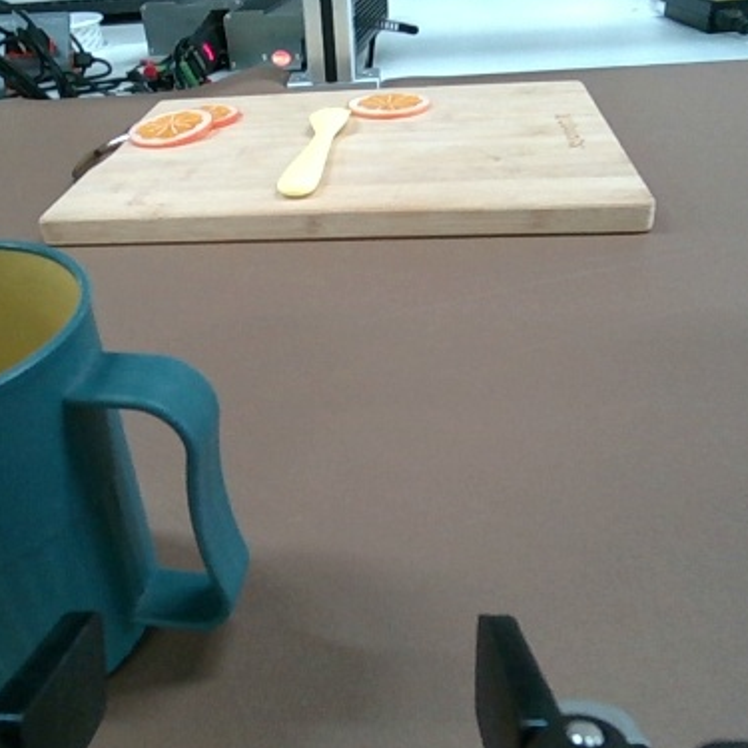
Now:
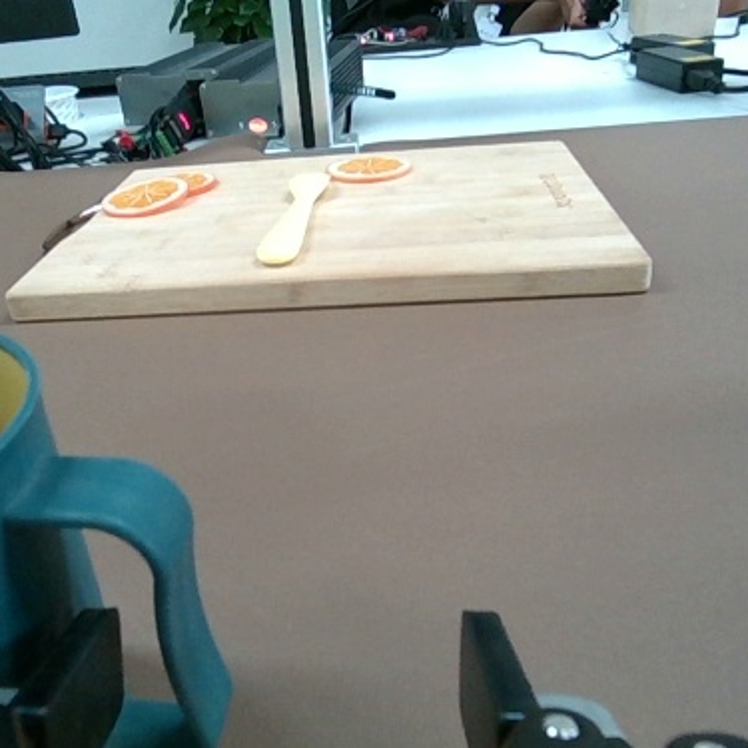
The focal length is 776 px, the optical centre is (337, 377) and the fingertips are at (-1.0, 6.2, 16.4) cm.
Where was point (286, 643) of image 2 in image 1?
[297, 531]
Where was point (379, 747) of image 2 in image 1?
[377, 617]
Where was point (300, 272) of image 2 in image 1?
[318, 204]
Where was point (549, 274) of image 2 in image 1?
[556, 212]
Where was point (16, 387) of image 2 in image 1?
[70, 295]
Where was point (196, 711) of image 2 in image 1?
[219, 574]
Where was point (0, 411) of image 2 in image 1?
[56, 315]
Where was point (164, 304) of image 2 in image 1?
[189, 232]
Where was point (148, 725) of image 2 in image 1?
[177, 587]
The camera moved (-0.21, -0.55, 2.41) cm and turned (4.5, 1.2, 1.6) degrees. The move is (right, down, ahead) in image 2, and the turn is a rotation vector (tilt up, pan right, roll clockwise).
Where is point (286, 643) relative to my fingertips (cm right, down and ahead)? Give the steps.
Same point in image 1: (297, 531)
Lens distortion: small
Corrected for the turn = (297, 531) rotated by (-4.5, -1.2, -1.6) degrees = (285, 597)
Parallax in y = 597 - 643 = -46 px
Pixels from centre = 597 - 377 = 220 px
Depth = (focal length · move down - pixels from centre · move ahead) / parallax = (776 · (-0.55) - 220 · 2.41) / (-46) = (-426.8 - 530.2) / (-46) = -957 / (-46) = 20.8 cm
Right of the camera = (x - centre x) · depth / focal length = (286 - 337) · 20.8 / 776 = -1.4 cm
Down from the camera = (y - centre y) · depth / focal length = (643 - 377) · 20.8 / 776 = 7.1 cm
Offset = (right, down, depth) - fingertips = (-1.4, 7.1, 20.8) - (-1.0, 6.2, 16.4) = (-0.4, 0.9, 4.4) cm
Between the fingers? no
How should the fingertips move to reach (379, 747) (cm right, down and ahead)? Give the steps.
Same point in image 1: (377, 617)
Lens distortion: small
Corrected for the turn = (377, 617) rotated by (-4.5, -1.2, -1.6) degrees = (369, 684)
Parallax in y = 684 - 747 = -63 px
Pixels from centre = 684 - 377 = 307 px
Depth = (focal length · move down - pixels from centre · move ahead) / parallax = (776 · (-0.55) - 307 · 2.41) / (-63) = (-426.8 - 739.87) / (-63) = -1166.67 / (-63) = 18.5 cm
Right of the camera = (x - centre x) · depth / focal length = (379 - 337) · 18.5 / 776 = 1.0 cm
Down from the camera = (y - centre y) · depth / focal length = (747 - 377) · 18.5 / 776 = 8.8 cm
Offset = (right, down, depth) - fingertips = (1.0, 8.8, 18.5) - (-1.0, 6.2, 16.4) = (2.0, 2.6, 2.1) cm
Between the fingers? no
